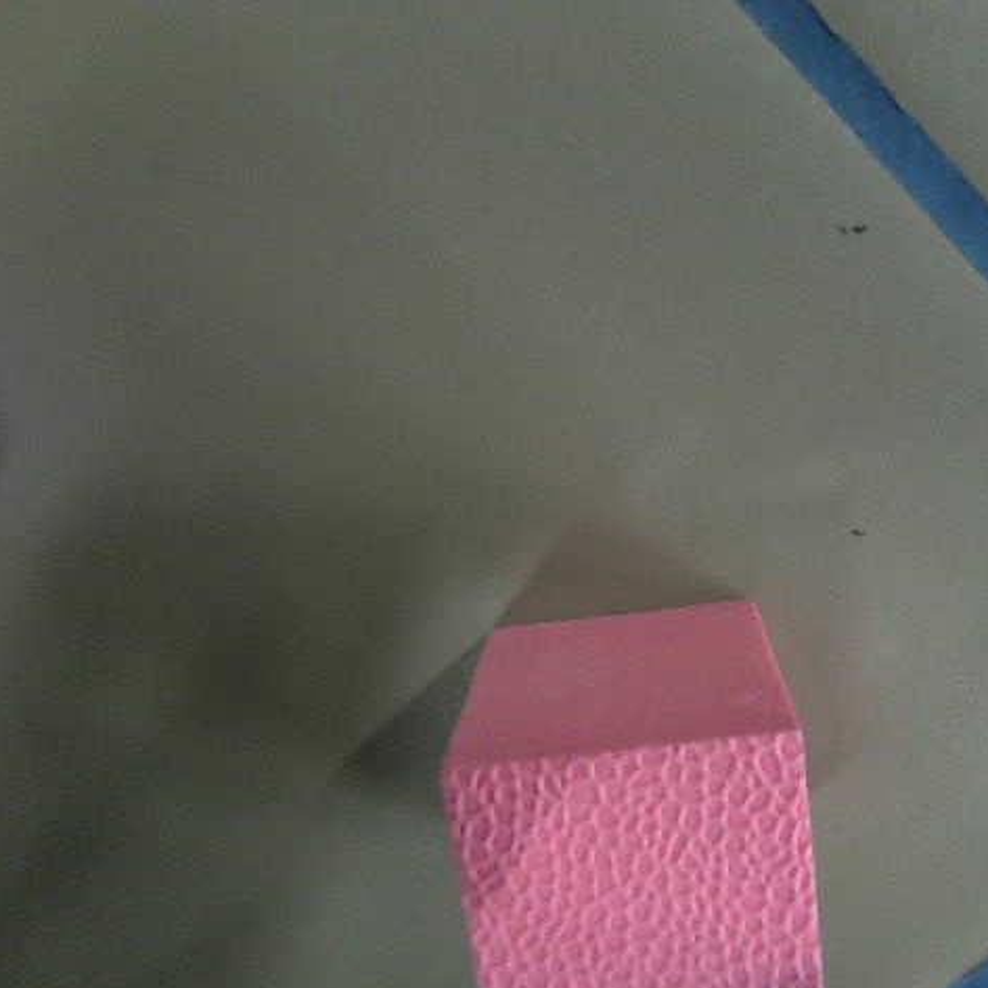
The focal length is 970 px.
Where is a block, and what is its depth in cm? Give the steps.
Position in the image: (624, 786)
Edges: (452, 836), (806, 799)
Span in the image = sqrt((806 - 452)**2 + (836 - 799)**2) = 356 px
True span ~ 5.9 cm
Depth = focal length * true span / span in the image = 970 * 5.9 / 356 = 16.1 cm
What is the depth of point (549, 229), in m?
0.198
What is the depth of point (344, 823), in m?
0.231
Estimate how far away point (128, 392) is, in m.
0.208
